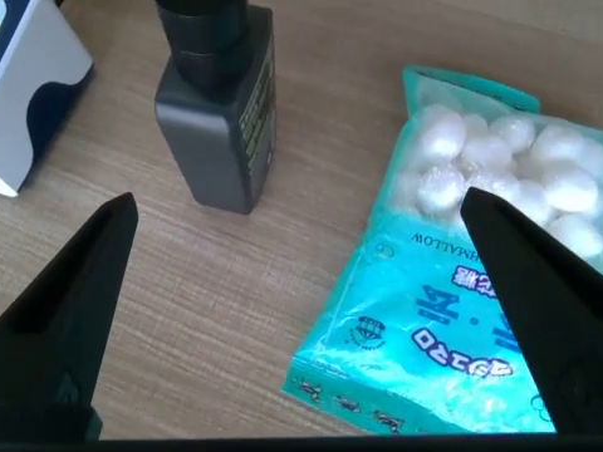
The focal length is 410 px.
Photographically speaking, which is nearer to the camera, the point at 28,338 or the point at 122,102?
the point at 28,338

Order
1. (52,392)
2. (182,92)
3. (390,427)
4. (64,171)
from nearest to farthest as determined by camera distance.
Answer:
(52,392), (182,92), (390,427), (64,171)

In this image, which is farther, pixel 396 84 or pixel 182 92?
pixel 396 84

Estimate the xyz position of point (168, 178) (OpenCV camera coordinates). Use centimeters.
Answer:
(-8.6, -3.0, 25.8)

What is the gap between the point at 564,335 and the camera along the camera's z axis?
8.3cm

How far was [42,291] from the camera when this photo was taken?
3.11 inches

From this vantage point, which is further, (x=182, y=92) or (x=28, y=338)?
(x=182, y=92)

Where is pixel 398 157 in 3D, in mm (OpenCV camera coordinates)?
(55, -39, 241)

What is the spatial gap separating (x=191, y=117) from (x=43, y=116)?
0.484ft

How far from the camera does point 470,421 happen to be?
20.6 centimetres

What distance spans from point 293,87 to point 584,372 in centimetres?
24.8

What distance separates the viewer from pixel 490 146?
233mm

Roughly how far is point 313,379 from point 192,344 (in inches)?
2.75

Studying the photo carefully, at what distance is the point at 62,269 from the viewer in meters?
0.085

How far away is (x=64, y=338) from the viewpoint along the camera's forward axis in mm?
73

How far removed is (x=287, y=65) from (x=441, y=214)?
154 millimetres

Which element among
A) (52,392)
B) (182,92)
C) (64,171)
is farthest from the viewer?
(64,171)

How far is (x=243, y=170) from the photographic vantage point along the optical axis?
194 millimetres

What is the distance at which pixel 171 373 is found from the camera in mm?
221

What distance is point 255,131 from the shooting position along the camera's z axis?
0.631ft

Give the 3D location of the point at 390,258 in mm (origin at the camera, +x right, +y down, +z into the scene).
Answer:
(45, 17, 215)

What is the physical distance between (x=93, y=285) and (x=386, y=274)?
0.155 m

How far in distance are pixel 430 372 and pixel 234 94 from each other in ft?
0.521
